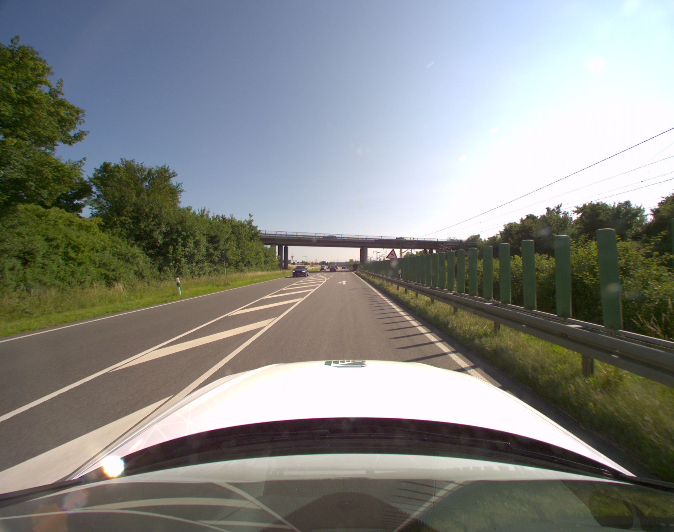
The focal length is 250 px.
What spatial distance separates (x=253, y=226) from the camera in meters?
41.2

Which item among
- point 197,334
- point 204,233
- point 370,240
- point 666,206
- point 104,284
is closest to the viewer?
point 197,334

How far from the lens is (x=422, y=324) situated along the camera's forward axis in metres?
6.36

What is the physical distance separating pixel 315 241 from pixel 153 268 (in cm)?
4664

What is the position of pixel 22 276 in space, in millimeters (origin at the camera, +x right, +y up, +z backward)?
(-12222, -449, -9665)

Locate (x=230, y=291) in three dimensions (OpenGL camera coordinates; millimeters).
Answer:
(-6964, -1677, -15762)

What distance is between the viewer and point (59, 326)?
6.85 metres

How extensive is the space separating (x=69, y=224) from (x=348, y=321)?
1639cm

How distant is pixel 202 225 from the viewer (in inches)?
868

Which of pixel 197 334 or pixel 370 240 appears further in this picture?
pixel 370 240

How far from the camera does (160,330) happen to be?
608cm

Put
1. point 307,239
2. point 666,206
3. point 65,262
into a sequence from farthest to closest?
point 307,239 → point 666,206 → point 65,262

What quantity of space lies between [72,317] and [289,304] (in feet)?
21.9

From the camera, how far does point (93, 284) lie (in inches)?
482

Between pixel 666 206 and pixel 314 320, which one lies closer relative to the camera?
pixel 314 320

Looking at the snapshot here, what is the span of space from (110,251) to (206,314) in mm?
11577

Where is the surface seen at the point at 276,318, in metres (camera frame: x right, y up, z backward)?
(-1.89, -1.56, -7.33)

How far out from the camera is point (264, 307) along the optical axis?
932 cm

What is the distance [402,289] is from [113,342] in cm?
1181

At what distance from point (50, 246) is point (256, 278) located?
66.7 ft

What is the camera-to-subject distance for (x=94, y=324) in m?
7.06

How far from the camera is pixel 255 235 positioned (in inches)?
1651

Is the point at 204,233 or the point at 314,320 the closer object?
the point at 314,320
